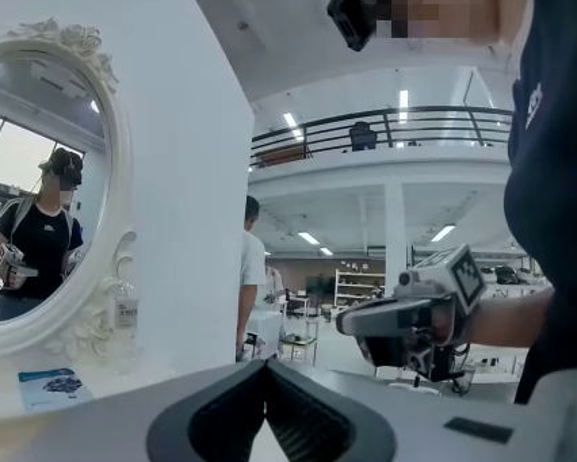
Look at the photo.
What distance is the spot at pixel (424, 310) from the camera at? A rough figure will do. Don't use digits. nineteen centimetres
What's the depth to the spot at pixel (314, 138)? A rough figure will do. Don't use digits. three hundred fifty-nine centimetres
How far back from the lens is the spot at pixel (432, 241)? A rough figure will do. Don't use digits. four hundred five centimetres
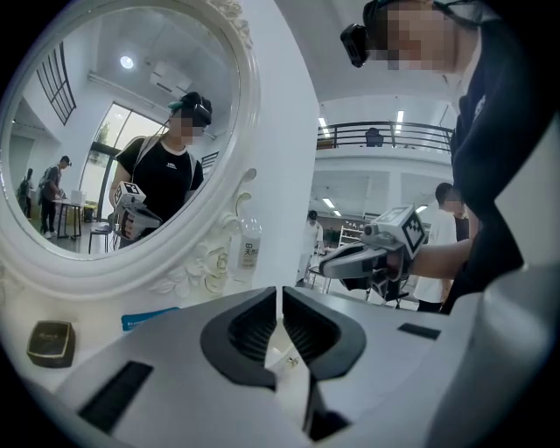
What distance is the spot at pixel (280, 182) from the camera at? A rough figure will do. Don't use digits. fifty centimetres
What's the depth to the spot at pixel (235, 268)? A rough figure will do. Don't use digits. twenty-three centimetres
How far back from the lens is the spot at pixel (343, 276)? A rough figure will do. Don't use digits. seventeen centimetres
